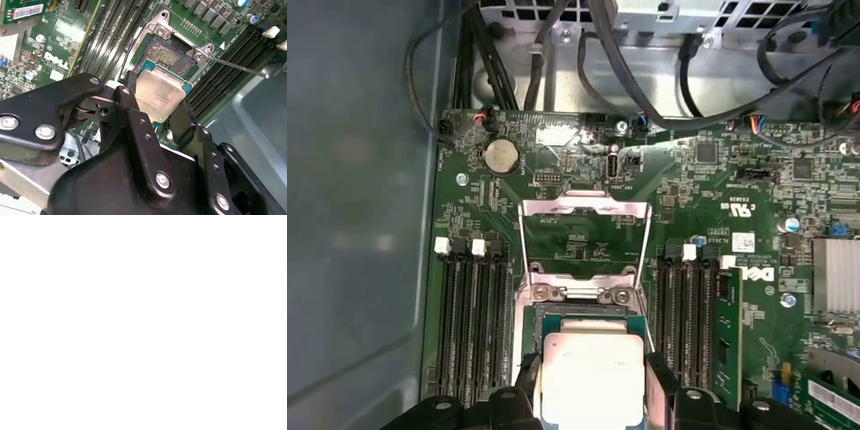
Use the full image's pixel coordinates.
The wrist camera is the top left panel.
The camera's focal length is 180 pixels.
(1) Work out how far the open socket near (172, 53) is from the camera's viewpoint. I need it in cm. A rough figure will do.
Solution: The camera is 18 centimetres from the open socket near (172, 53).
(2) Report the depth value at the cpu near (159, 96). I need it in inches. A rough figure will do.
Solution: It's 6 inches away.
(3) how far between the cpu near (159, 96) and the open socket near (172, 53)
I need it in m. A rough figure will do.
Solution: Around 0.06 metres.
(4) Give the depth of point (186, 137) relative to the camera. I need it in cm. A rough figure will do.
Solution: The camera is 13 centimetres from point (186, 137).
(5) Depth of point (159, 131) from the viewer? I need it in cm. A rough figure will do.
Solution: 24 centimetres.
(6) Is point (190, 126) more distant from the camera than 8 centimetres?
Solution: yes
